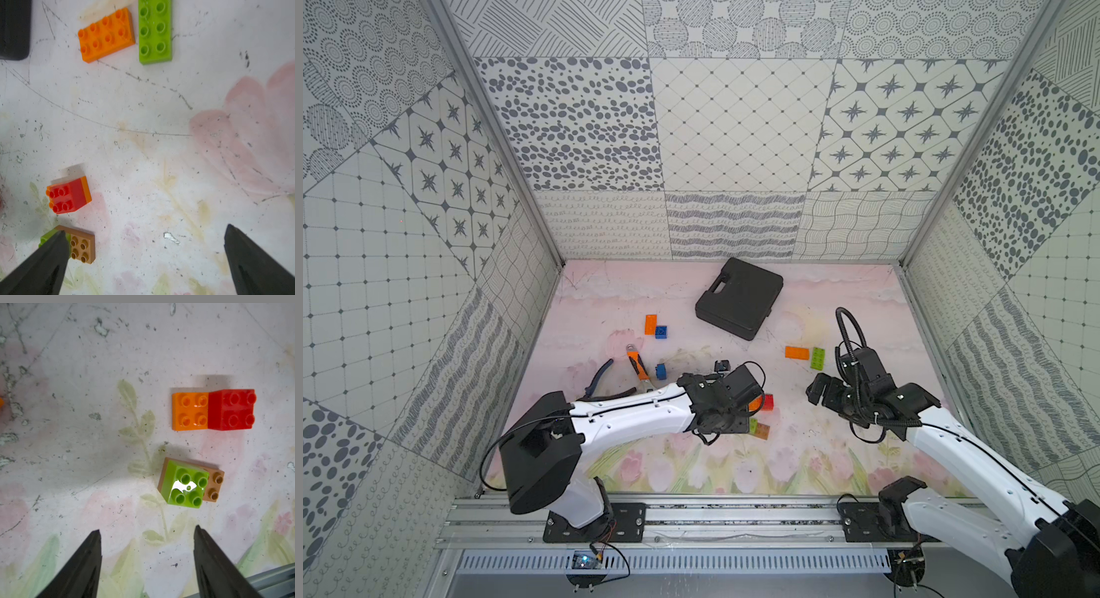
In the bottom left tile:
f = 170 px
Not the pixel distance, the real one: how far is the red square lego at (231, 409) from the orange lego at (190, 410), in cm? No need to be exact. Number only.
3
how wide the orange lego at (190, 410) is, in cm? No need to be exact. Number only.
3
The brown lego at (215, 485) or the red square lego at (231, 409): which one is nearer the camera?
red square lego
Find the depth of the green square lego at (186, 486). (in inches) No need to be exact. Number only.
5
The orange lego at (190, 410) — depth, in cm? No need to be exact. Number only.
15
